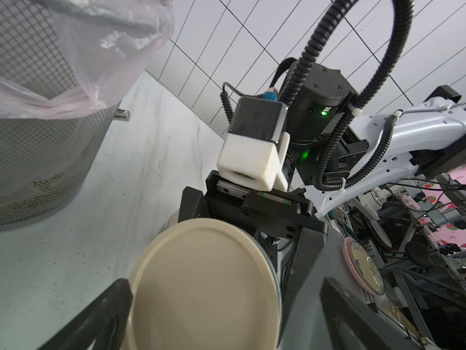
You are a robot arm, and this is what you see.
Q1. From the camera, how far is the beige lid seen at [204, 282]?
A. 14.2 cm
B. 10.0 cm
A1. B.

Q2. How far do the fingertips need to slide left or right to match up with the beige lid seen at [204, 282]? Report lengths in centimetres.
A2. left by 0.9 cm

